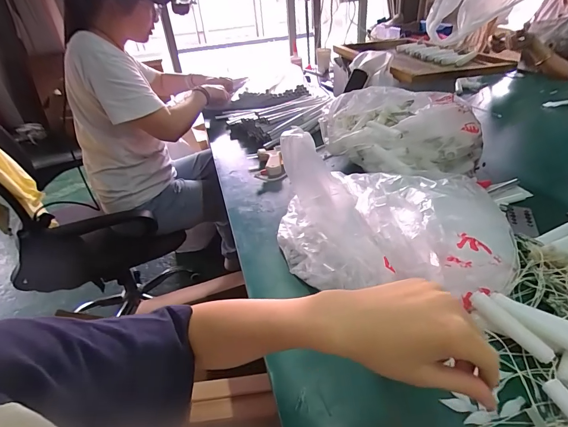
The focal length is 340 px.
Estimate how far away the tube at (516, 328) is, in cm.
37.4
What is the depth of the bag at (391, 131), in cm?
70.4
